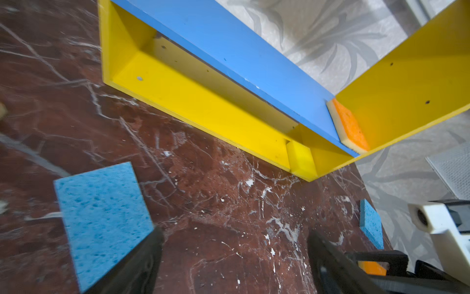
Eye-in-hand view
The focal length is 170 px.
(1) The gripper tips — how far from the yellow block at <301, 157>? I need it in centimeters. A rough figure will do.
Solution: 38cm
